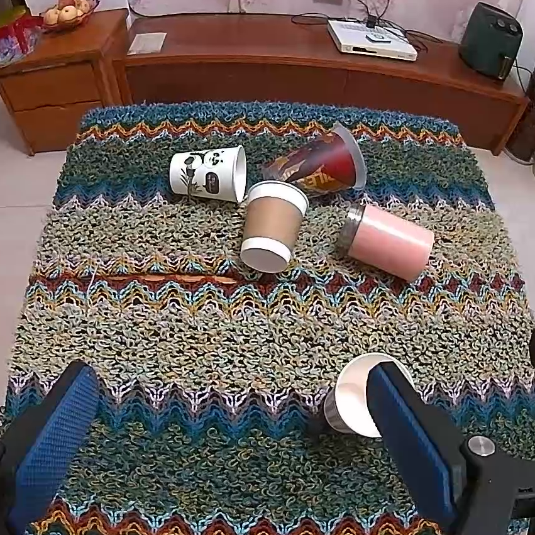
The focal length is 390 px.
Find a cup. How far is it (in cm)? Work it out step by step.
Position in the image: (277, 207)
Opposite edges: (256, 269), (283, 182)
Size in pixels = √((283 − 256)² + (269 − 182)²) = 91 px
True size ≈ 10.1 cm
Depth = focal length × true size / size in pixels = 390 × 10.1 / 91 = 43.3 cm
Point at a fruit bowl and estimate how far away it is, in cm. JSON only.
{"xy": [75, 22], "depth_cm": 116.6}
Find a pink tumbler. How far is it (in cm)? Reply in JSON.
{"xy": [375, 236], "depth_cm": 40.5}
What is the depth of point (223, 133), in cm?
57.0
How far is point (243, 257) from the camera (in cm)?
42.1
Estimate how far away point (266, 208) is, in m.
0.415
